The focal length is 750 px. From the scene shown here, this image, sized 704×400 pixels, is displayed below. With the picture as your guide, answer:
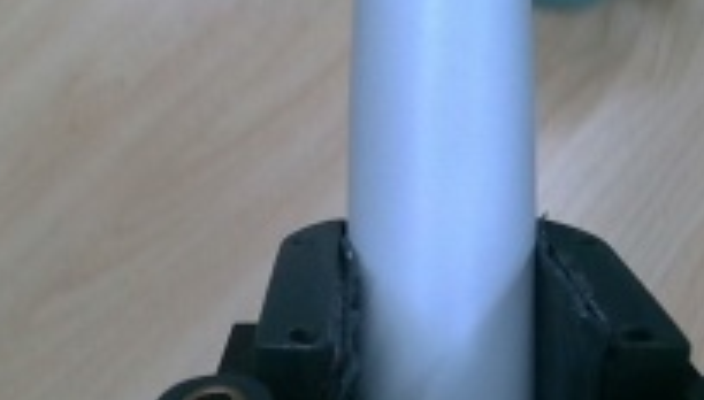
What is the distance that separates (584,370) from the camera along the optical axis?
3.04 inches

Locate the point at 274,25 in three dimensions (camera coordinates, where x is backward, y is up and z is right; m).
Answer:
(-0.340, 0.078, -0.035)

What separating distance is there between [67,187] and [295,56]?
11.1 centimetres

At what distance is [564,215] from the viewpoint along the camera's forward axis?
288 millimetres

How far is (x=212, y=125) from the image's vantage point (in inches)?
12.53

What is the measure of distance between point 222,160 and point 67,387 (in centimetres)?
10.7

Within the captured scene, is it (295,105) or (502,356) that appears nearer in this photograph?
(502,356)

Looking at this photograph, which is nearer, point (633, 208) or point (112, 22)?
point (633, 208)

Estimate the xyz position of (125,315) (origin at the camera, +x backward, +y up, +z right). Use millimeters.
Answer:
(-282, -44, -86)

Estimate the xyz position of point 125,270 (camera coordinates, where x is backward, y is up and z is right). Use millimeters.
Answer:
(-290, -28, -88)

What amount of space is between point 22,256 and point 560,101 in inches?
8.95

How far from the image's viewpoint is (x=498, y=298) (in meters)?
0.090

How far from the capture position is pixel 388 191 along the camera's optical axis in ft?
0.304

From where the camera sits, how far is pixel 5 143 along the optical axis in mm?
321

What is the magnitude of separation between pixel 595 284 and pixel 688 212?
226 mm

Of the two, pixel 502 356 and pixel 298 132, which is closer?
pixel 502 356

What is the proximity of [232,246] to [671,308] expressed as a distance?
6.51 inches

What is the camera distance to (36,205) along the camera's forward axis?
1.005ft

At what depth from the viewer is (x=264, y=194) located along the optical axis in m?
0.302

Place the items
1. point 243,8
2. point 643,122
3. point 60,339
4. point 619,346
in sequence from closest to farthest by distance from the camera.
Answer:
1. point 619,346
2. point 60,339
3. point 643,122
4. point 243,8

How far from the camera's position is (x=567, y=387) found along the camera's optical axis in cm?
8.2

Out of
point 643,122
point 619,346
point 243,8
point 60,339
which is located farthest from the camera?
point 243,8
